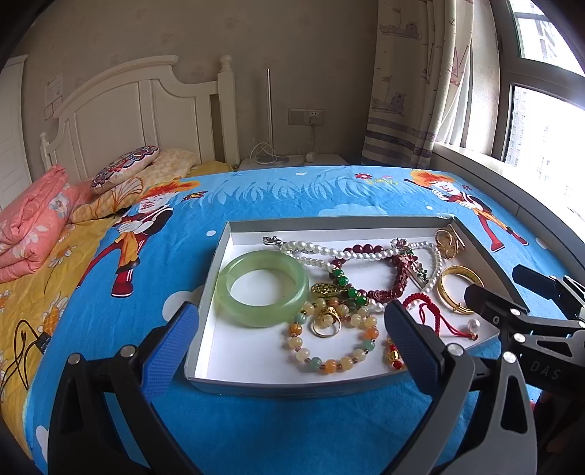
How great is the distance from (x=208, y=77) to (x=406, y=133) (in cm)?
95.2

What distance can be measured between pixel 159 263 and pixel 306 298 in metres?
0.177

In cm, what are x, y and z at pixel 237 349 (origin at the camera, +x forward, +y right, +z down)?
(14.9, -4.0, 8.0)

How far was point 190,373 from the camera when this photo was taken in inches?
4.21

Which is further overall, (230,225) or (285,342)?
(230,225)

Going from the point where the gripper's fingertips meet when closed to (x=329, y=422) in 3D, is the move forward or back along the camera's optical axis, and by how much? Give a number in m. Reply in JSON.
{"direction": "back", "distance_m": 0.023}

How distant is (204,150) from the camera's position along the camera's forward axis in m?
1.035

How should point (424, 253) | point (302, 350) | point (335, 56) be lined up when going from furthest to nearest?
point (335, 56) > point (424, 253) > point (302, 350)

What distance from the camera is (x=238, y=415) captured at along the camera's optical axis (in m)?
0.110

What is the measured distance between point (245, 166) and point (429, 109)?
813 mm

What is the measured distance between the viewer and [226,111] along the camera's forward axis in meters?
0.926

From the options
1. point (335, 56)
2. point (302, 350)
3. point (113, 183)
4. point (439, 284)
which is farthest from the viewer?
point (335, 56)

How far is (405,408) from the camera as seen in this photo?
0.349 ft

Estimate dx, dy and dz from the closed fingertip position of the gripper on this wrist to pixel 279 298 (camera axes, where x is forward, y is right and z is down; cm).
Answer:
(6.0, -1.0, 1.5)

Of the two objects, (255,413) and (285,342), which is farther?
(285,342)

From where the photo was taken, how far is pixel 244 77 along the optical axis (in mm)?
868

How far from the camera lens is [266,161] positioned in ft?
3.349

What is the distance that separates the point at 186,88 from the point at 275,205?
982 mm

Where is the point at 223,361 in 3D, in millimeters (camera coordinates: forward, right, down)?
(141, -49, 87)

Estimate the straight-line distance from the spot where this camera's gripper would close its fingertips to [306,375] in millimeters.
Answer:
57

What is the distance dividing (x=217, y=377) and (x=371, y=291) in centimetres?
13.9

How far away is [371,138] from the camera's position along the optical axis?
2.795 ft

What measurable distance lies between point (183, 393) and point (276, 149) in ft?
3.742

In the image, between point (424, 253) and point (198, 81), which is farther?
point (198, 81)

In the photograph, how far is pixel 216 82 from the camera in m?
0.835

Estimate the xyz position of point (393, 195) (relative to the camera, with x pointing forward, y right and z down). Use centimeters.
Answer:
(36.7, 18.0, -8.0)

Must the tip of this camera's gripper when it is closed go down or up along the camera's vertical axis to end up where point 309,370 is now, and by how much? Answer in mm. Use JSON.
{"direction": "down", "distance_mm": 54}
